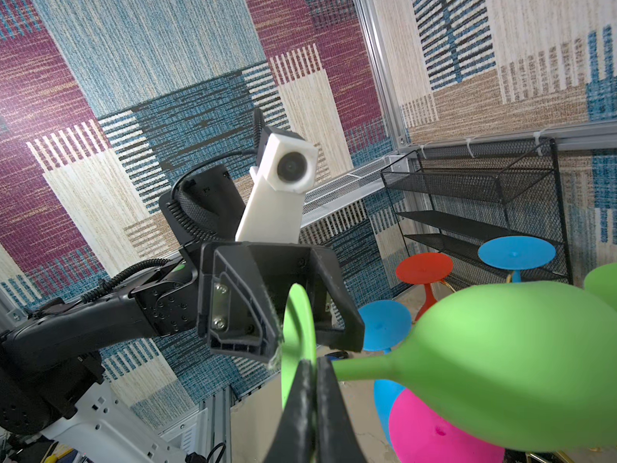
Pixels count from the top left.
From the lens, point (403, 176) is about 59 centimeters away.
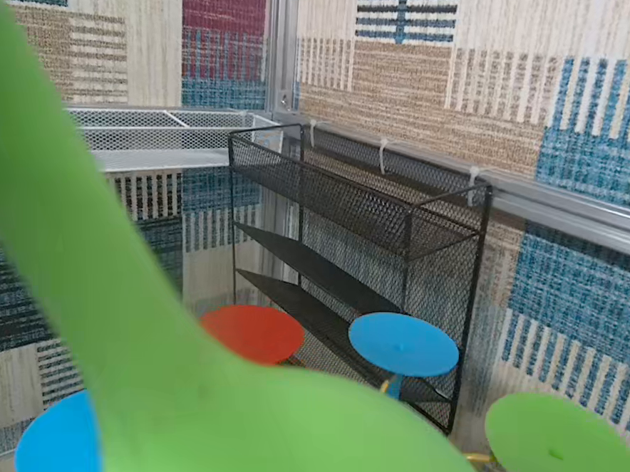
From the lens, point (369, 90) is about 64 centimeters away.
